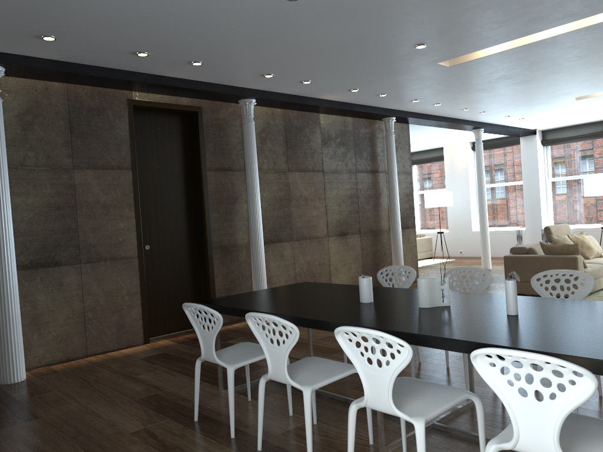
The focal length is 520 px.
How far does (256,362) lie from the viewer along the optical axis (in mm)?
4887

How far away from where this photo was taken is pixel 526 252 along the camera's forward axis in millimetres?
7435

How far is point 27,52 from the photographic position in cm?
474

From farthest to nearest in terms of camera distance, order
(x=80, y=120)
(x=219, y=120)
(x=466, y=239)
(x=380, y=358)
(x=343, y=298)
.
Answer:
(x=466, y=239), (x=219, y=120), (x=80, y=120), (x=343, y=298), (x=380, y=358)

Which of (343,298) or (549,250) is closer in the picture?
(343,298)

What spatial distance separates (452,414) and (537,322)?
3.51ft

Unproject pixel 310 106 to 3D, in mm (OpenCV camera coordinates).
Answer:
(129, -1696, 7389)

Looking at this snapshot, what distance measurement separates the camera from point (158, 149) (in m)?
6.42

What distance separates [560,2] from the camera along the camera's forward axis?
4.42 meters

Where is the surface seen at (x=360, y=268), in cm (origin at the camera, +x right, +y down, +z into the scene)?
(95, 69, 850)

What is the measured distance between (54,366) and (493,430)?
4.24m

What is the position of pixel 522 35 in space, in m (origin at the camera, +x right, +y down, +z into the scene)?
(2.21, -1.91, 5.21)

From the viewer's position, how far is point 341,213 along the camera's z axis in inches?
325

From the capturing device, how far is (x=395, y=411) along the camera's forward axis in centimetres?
227

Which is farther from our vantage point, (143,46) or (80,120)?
(80,120)

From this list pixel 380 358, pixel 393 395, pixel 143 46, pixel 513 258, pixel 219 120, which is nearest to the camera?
pixel 380 358

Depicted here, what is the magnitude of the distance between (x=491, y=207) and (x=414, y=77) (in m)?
7.81

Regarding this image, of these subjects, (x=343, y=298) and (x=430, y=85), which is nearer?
(x=343, y=298)

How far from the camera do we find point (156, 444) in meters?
3.20

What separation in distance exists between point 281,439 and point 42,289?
3331 mm

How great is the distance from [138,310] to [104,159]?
1732mm

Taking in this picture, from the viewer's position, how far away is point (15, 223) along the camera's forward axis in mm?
5116

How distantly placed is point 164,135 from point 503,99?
17.6 feet
